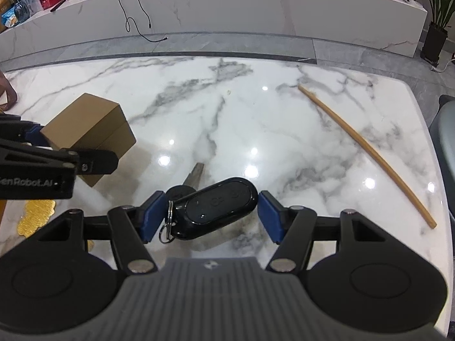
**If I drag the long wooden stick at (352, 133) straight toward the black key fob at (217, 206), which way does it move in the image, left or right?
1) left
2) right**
1

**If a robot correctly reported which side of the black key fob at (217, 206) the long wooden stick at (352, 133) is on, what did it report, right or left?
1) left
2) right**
2

